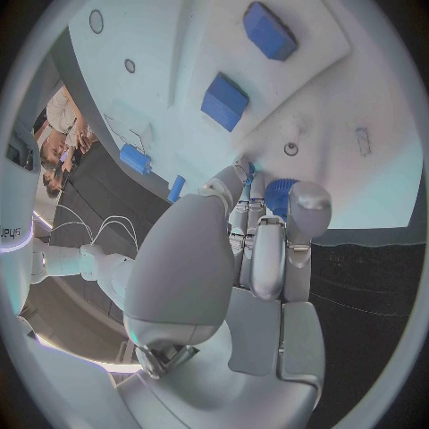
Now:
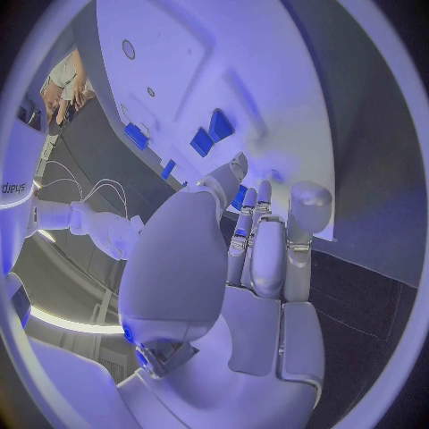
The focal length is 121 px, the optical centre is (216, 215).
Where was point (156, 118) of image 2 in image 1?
[149, 119]
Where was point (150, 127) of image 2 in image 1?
[143, 133]
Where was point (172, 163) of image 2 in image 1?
[180, 179]
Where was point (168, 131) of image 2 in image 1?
[167, 132]
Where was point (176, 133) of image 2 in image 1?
[177, 128]
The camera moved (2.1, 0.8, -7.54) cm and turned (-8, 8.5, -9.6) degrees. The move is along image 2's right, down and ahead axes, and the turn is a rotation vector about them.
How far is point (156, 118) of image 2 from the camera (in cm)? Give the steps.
Same point in image 1: (149, 119)
Lens distortion: too large to triangulate
Estimated depth: about 16.6 cm
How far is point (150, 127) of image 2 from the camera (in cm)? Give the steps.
Same point in image 1: (143, 133)
Lens distortion: too large to triangulate
Estimated depth: about 17.5 cm
